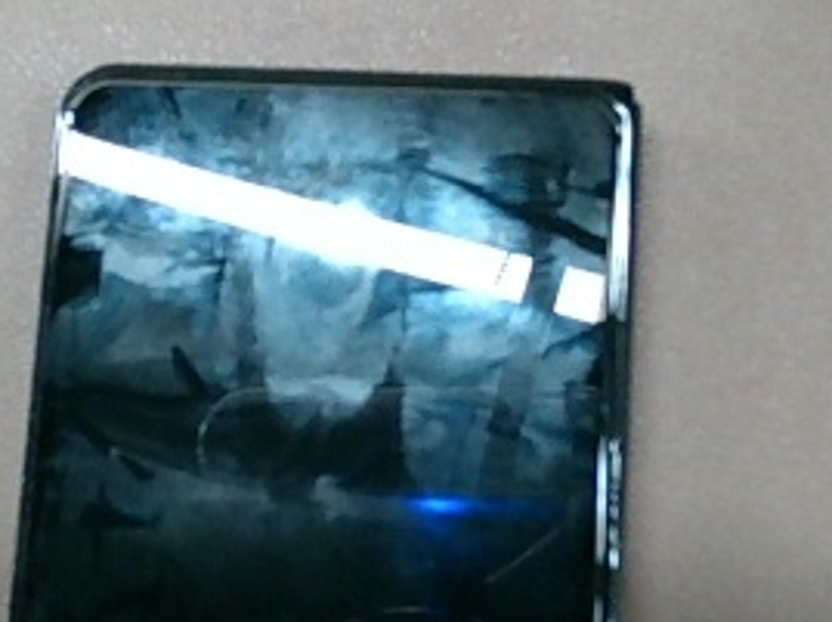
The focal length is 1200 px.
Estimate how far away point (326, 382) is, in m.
0.142
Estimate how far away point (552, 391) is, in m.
0.140
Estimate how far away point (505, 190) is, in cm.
14.3
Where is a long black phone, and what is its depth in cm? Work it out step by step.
Location: (317, 552)
Endpoints: (15, 537), (621, 560)
Apparent span = √((621 − 15)² + (560 − 537)²) = 606 px
Actual span ≈ 7.2 cm
Distance = focal length × actual span ÷ apparent span = 1200 × 7.2 ÷ 606 = 14.3 cm
